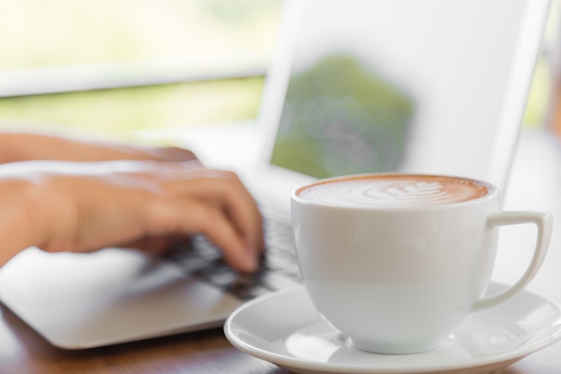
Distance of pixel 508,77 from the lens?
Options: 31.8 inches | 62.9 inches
31.8 inches
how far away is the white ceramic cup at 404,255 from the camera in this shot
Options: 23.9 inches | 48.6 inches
23.9 inches
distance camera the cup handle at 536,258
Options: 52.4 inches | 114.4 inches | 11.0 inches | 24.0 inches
24.0 inches
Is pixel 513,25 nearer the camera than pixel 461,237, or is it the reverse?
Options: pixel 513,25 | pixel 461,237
pixel 461,237
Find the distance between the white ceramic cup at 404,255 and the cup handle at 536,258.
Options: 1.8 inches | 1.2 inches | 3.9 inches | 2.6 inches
2.6 inches
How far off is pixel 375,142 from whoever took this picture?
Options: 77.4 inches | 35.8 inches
35.8 inches
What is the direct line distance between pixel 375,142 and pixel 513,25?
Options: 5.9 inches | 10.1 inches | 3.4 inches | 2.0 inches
5.9 inches
